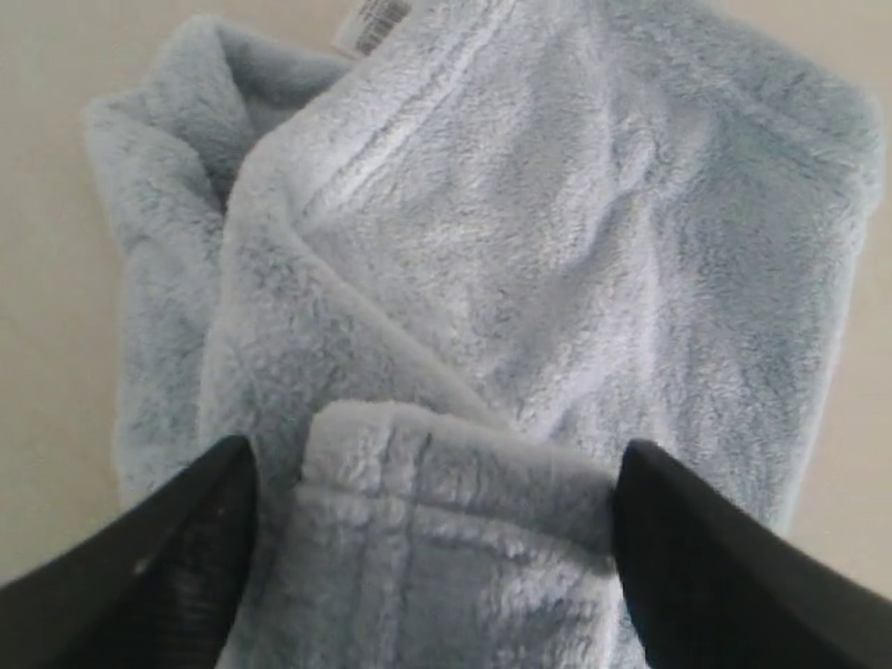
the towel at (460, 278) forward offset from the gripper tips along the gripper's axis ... 87 mm
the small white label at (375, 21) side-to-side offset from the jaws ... left: 19 mm
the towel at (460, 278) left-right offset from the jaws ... right: 6 mm
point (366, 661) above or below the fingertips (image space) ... below
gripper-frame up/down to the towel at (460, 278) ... up: 10 mm
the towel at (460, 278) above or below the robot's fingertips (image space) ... above
